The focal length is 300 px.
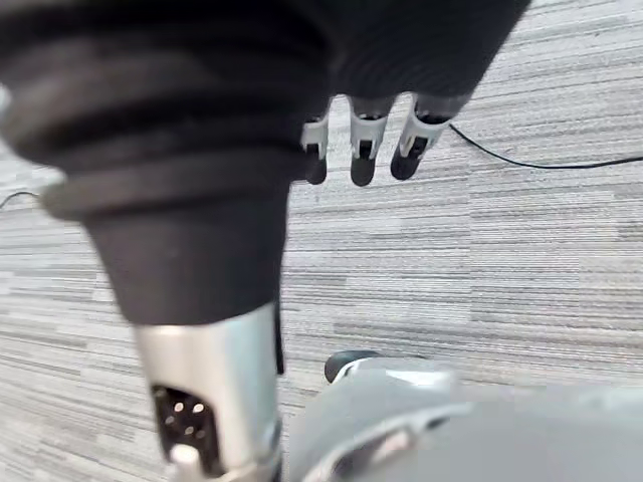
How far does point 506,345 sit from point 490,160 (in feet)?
1.125

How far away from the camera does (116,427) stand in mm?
714

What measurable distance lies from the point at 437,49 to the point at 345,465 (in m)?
0.200

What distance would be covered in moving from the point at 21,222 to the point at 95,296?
48.0 centimetres

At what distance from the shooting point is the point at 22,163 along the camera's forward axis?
3.522 ft

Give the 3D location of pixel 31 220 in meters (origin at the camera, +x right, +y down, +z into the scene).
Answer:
(-0.920, -0.104, 0.981)

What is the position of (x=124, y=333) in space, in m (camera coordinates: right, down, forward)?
(-0.477, 0.207, 0.764)

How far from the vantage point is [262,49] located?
0.046 m

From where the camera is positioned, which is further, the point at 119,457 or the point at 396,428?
the point at 119,457

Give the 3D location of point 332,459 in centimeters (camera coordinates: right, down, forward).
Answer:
(1.1, 12.3, 17.8)

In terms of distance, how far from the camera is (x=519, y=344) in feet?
1.659

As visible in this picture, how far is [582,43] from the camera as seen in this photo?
0.563m

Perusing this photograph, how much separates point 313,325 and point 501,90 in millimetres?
606

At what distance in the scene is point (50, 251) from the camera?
917mm

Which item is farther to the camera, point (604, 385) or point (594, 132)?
point (594, 132)

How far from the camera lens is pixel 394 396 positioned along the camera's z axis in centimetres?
27.9

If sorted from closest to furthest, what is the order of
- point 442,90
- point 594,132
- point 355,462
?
point 442,90 → point 355,462 → point 594,132

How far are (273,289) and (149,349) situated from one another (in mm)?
28

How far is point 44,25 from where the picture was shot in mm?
44

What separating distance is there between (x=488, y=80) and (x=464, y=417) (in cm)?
65.5

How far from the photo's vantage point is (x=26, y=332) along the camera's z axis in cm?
87.5

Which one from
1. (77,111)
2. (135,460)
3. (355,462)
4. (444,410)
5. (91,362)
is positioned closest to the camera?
(77,111)

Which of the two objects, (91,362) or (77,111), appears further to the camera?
(91,362)
